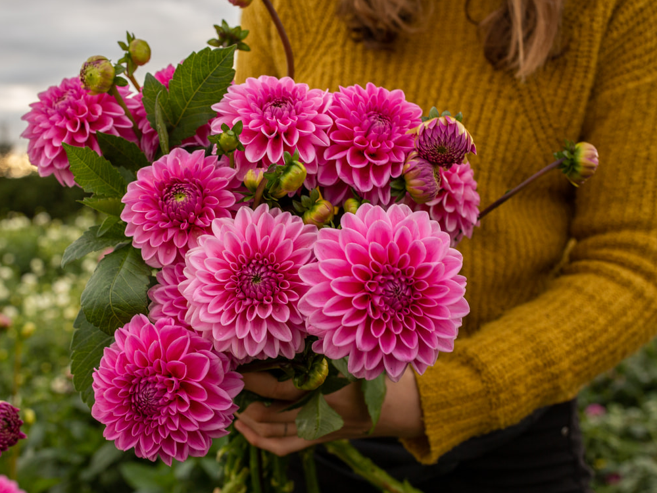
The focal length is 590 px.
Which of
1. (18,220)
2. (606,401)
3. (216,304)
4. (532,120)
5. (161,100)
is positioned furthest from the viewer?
(18,220)

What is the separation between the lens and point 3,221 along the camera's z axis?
21.5 ft

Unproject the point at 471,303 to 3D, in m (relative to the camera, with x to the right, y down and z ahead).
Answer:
(0.25, 0.10, 1.05)

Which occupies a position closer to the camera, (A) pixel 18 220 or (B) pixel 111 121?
(B) pixel 111 121

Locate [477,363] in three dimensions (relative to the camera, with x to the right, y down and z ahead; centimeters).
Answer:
(22, 18, 91)

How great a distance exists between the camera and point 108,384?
0.53 metres

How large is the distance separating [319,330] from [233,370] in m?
0.14

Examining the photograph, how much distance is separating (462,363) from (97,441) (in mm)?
1331

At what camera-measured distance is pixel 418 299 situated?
1.59 ft

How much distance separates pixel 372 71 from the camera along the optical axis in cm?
106

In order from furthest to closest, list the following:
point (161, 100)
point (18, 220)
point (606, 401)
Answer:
1. point (18, 220)
2. point (606, 401)
3. point (161, 100)

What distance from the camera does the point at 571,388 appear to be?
95cm

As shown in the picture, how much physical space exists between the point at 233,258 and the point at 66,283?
3.68 meters

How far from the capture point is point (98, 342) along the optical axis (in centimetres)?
62

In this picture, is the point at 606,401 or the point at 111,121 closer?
the point at 111,121

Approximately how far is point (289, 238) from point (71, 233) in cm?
568

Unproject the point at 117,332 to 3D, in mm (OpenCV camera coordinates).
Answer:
(-192, 78, 532)

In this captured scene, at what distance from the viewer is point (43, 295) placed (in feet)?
12.3

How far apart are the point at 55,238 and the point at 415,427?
5.18 meters

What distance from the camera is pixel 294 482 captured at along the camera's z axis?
1.11 meters

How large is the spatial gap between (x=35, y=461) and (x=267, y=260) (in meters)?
1.33

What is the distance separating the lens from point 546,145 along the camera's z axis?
40.0 inches

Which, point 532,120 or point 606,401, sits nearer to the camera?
point 532,120
